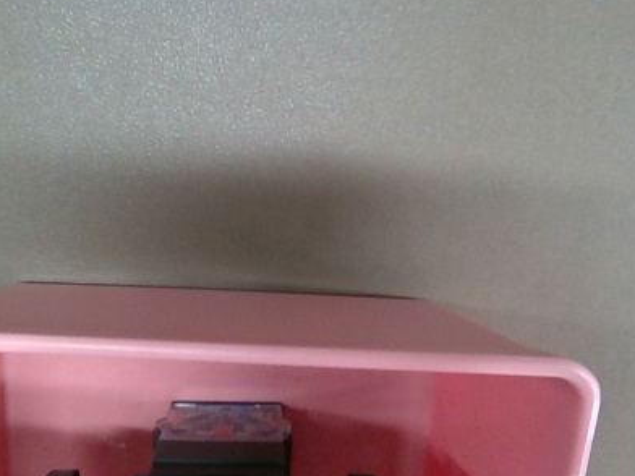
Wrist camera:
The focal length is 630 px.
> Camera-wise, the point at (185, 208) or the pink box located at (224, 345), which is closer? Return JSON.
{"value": "pink box located at (224, 345)"}
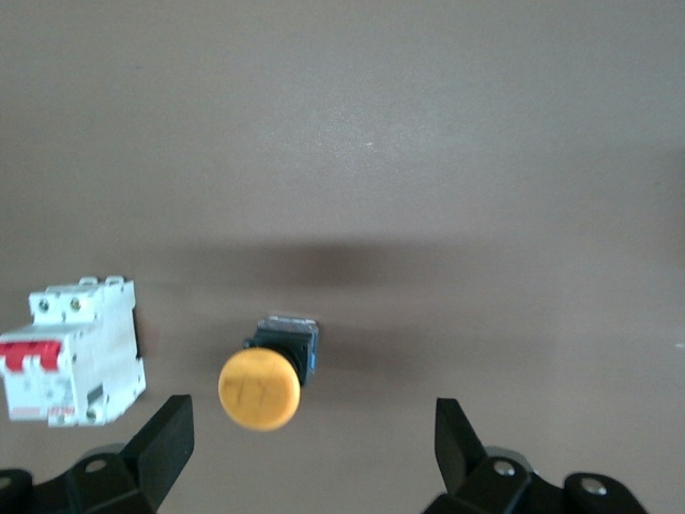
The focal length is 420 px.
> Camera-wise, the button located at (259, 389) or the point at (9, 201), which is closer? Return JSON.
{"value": "button located at (259, 389)"}
